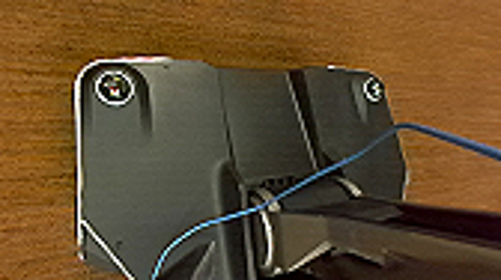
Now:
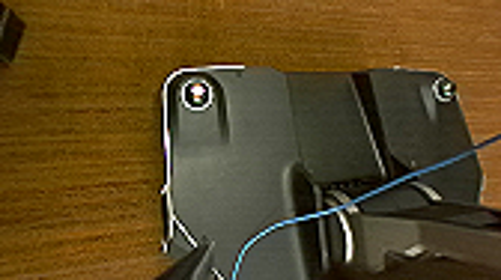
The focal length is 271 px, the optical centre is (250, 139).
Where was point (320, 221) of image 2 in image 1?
[245, 220]
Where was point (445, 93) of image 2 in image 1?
[375, 93]
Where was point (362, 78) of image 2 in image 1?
[297, 76]
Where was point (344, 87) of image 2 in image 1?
[280, 84]
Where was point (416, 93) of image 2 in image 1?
[348, 92]
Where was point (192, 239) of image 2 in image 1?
[105, 246]
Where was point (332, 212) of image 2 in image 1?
[255, 211]
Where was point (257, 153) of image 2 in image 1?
[183, 150]
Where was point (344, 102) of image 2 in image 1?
[280, 99]
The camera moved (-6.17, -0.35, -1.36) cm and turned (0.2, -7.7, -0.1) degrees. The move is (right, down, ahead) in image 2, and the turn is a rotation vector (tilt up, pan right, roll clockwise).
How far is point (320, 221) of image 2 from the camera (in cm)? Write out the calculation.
In image 1: (245, 220)
Lens distortion: small
With the camera's turn undone = (245, 220) rotated by (-0.2, 7.7, 0.1) degrees = (281, 222)
Shift in x = 281 − 320 = -39 px
Pixels from centre = 281 − 250 = 31 px
Depth = (focal length × move right − pixels from centre × move ahead) / shift = (271 × (-6.17) − 31 × (-1.36)) / (-39) = (-1672.07 − (-42.16)) / (-39) = -1629.91 / (-39) = 41.8 cm
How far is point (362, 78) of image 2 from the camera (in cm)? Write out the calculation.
In image 1: (297, 76)
Lens distortion: small
With the camera's turn undone = (297, 76) rotated by (-0.2, 7.7, 0.1) degrees = (336, 75)
Shift in x = 336 − 362 = -26 px
Pixels from centre = 336 − 250 = 86 px
Depth = (focal length × move right − pixels from centre × move ahead) / shift = (271 × (-6.17) − 86 × (-1.36)) / (-26) = (-1672.07 − (-116.96)) / (-26) = -1555.11 / (-26) = 59.8 cm
